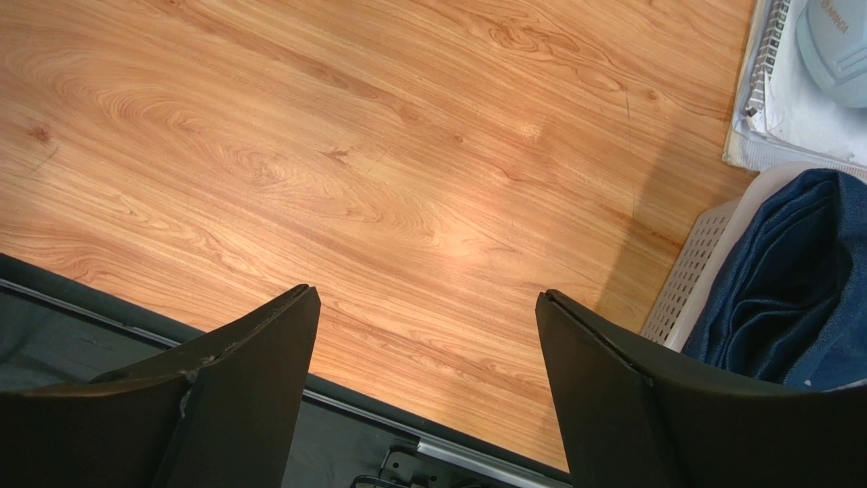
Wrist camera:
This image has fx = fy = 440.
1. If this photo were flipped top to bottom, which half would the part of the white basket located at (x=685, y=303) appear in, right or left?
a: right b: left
a
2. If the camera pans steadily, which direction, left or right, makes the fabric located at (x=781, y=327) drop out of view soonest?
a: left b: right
a
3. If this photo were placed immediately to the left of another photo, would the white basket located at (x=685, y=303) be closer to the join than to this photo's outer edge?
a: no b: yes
b
